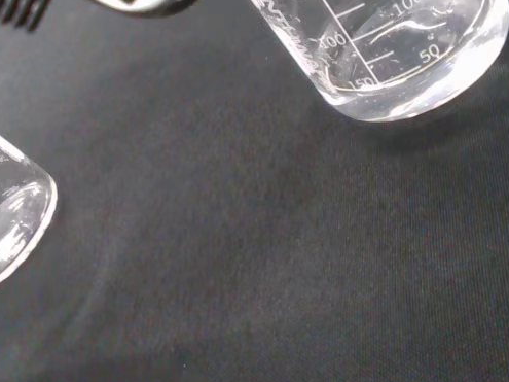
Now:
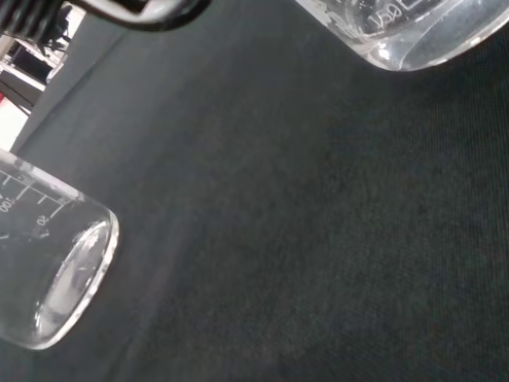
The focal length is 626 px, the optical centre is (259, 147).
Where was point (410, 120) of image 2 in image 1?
[361, 161]
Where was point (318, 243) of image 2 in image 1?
[279, 243]
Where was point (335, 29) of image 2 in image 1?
[315, 80]
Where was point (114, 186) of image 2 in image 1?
[44, 149]
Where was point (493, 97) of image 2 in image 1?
[427, 159]
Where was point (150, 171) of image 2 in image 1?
[90, 143]
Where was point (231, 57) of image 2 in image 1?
[181, 53]
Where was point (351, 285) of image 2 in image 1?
[309, 280]
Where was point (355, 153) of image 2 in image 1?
[312, 176]
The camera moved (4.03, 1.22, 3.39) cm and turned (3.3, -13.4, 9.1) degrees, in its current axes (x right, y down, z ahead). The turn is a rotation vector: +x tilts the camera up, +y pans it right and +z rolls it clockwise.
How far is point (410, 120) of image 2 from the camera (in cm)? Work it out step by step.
In image 1: (361, 161)
Lens distortion: small
Corrected for the turn = (361, 161) rotated by (-3.3, 13.4, -9.1) degrees = (524, 170)
Parallax in x = 524 - 410 = 114 px
Pixels from centre = 524 - 259 = 265 px
Depth = (focal length · move right - pixels from centre · move ahead) / parallax = (626 · 4.03 - 265 · 3.39) / 114 = (2522.78 - 898.35) / 114 = 1624.43 / 114 = 14.2 cm
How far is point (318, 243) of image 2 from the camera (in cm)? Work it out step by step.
In image 1: (279, 243)
Lens distortion: small
Corrected for the turn = (279, 243) rotated by (-3.3, 13.4, -9.1) degrees = (449, 268)
Parallax in x = 449 - 318 = 131 px
Pixels from centre = 449 - 259 = 190 px
Depth = (focal length · move right - pixels from centre · move ahead) / parallax = (626 · 4.03 - 190 · 3.39) / 131 = (2522.78 - 644.1) / 131 = 1878.68 / 131 = 14.3 cm
